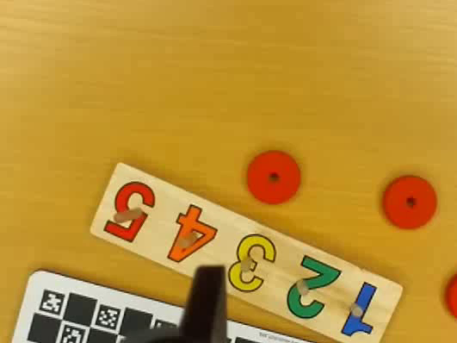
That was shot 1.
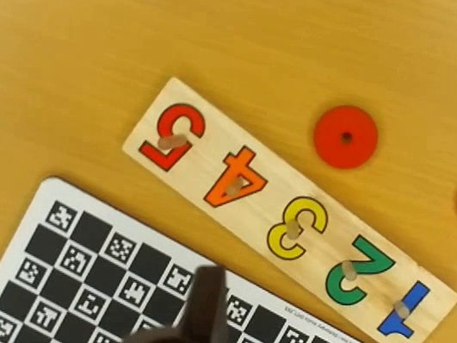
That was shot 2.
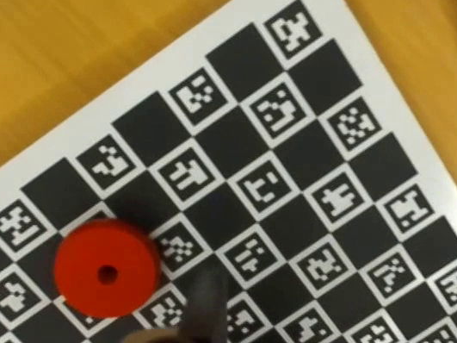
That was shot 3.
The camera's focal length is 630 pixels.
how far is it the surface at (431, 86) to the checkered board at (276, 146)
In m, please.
0.061 meters

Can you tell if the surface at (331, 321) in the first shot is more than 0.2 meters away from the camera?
yes

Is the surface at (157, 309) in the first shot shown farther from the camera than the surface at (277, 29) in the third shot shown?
yes

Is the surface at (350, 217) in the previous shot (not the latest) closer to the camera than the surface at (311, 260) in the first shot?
yes

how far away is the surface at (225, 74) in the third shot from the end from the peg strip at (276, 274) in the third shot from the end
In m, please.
0.144 meters

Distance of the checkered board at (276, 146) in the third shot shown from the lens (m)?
0.224 meters

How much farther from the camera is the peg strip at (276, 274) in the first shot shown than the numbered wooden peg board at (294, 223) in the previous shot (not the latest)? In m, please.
0.061 meters

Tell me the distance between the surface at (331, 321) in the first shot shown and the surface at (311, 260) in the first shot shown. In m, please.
0.045 meters

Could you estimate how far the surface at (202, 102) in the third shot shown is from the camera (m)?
0.218 meters

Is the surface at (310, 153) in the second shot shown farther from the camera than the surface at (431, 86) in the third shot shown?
yes

